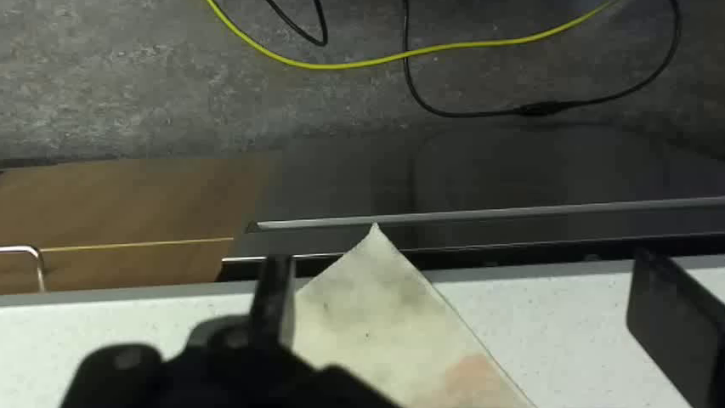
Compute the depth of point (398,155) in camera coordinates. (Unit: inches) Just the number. 39.6
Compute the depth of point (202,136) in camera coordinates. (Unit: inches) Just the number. 53.4
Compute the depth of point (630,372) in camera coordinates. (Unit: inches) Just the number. 19.7
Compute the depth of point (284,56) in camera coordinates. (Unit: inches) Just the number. 51.5
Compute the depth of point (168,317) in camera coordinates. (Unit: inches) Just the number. 18.9
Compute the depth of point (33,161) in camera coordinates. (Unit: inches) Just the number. 54.2
